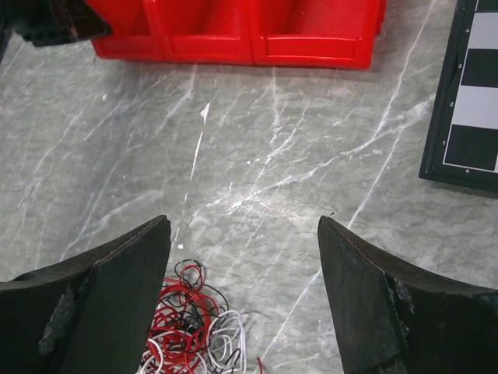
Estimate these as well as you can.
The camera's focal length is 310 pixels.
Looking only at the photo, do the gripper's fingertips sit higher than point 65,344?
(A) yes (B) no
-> (A) yes
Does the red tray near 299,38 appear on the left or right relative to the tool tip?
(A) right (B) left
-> (A) right
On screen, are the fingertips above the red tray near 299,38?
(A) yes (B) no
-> (B) no
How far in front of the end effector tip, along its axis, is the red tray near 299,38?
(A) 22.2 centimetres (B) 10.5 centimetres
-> (A) 22.2 centimetres
